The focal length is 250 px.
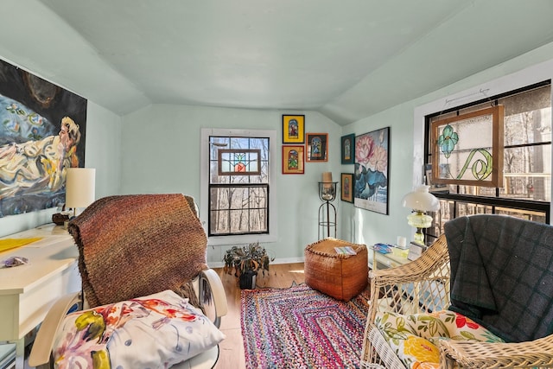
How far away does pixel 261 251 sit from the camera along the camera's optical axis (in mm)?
3094

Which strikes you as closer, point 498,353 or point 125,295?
point 498,353

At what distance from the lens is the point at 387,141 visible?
9.30 ft

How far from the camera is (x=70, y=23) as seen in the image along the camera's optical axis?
159 centimetres

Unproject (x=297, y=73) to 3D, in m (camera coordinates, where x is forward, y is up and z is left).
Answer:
(2.38, 1.05, -0.20)

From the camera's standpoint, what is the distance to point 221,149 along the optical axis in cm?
359

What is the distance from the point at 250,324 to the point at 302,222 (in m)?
1.87

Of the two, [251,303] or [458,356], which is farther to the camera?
[251,303]

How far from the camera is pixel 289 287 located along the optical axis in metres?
2.90

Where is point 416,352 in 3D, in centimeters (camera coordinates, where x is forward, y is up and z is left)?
(108, -72, -60)

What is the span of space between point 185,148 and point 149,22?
6.53 ft

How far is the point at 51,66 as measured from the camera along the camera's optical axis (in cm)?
183

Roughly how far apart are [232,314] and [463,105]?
264cm

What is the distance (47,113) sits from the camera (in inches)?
76.3

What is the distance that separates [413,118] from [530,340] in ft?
6.36

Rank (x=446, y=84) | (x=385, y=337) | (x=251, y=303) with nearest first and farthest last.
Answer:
(x=385, y=337) < (x=446, y=84) < (x=251, y=303)

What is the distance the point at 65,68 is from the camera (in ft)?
6.31

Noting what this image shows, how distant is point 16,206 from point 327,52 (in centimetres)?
246

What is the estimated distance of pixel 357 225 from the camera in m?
3.51

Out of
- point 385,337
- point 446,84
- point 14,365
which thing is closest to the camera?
point 385,337

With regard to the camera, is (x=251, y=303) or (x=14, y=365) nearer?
(x=14, y=365)

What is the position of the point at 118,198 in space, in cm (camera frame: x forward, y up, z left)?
(143, -8, 89)

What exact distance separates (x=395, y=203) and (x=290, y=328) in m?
1.66
